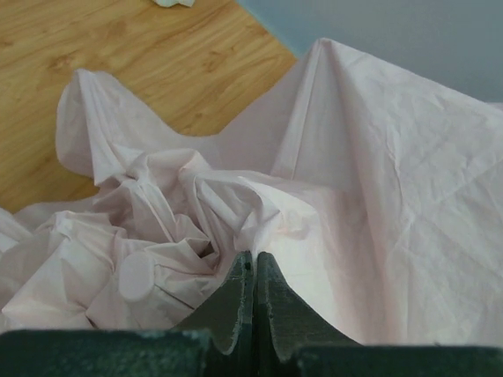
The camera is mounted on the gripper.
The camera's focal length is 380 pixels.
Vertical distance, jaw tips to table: 348 mm.
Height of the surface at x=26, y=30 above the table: 0 mm.
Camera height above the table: 482 mm.
